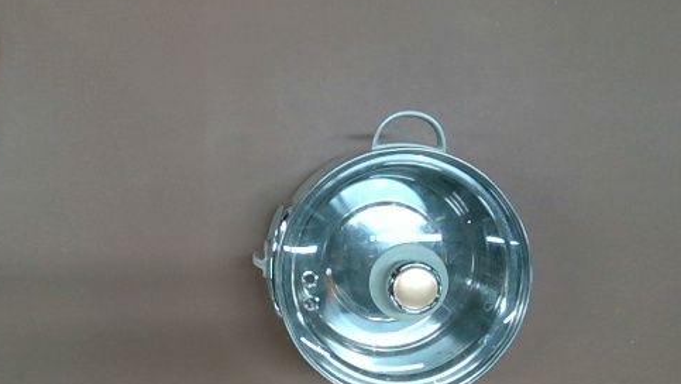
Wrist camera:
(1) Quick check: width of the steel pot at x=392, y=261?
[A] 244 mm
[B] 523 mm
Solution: [A]
